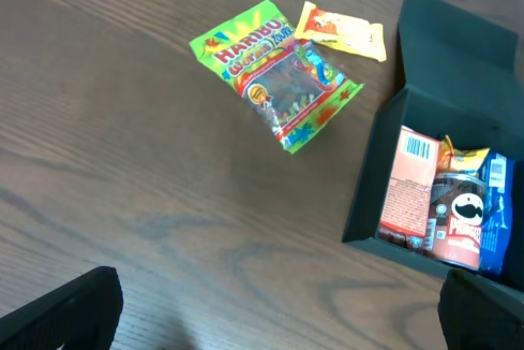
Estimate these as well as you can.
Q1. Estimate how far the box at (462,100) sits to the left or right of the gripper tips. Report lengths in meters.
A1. I'd say 0.222 m to the right.

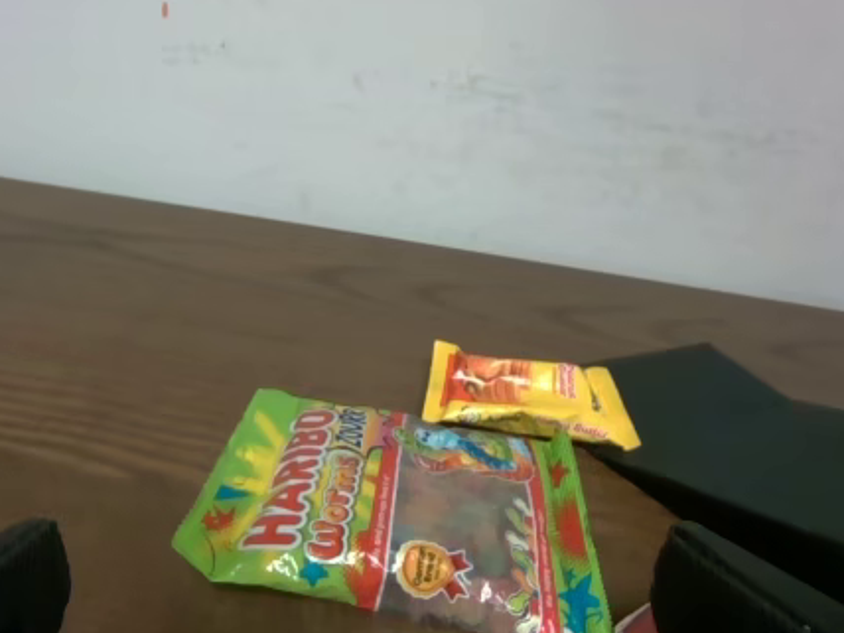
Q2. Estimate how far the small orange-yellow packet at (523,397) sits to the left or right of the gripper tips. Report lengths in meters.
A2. I'd say 0.099 m to the right.

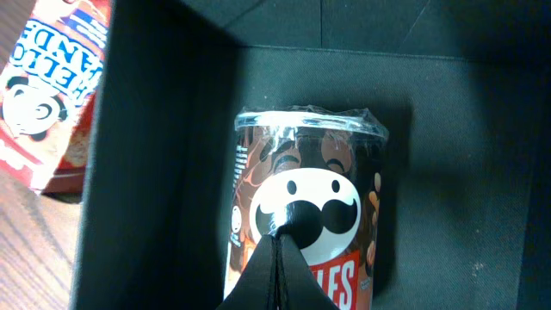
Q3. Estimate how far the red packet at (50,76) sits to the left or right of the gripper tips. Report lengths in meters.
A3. I'd say 0.119 m to the left.

